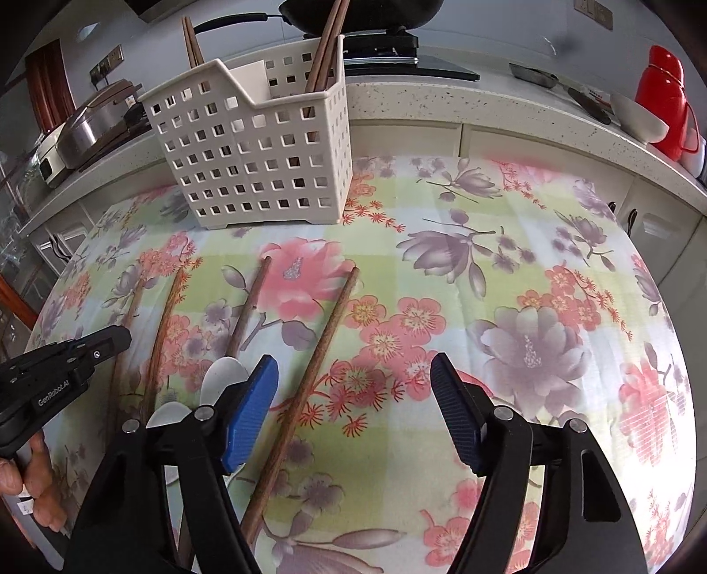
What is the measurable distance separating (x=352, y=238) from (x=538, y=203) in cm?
19.9

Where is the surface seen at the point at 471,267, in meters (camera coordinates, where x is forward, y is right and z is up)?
(0.178, 0.082, 0.017)

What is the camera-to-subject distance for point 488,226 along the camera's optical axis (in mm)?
204

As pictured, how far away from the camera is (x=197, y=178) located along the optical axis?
183 mm

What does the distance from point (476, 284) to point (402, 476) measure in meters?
0.13

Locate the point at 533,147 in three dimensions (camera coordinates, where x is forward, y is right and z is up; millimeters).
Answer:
(229, 203, 165)

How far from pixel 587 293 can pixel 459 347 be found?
126mm

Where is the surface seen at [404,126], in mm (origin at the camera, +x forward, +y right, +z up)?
(240, 51, 171)

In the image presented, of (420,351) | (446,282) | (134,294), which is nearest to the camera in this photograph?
(420,351)

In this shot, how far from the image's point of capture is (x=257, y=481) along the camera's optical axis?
0.345ft

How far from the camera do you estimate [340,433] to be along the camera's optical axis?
121mm

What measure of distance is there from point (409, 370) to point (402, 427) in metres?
0.03

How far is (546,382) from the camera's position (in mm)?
122

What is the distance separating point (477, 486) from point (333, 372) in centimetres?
9.7

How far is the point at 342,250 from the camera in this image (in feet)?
0.65

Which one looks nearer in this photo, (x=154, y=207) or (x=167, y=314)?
(x=167, y=314)

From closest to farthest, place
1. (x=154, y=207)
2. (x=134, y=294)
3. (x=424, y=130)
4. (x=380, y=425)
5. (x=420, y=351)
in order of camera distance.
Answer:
(x=380, y=425) < (x=420, y=351) < (x=134, y=294) < (x=424, y=130) < (x=154, y=207)

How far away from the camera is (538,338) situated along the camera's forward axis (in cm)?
14.0

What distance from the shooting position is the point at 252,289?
0.576ft

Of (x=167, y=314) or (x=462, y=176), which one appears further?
(x=462, y=176)

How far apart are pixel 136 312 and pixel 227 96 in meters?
0.19

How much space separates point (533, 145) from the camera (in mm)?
227

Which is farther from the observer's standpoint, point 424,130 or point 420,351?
point 424,130
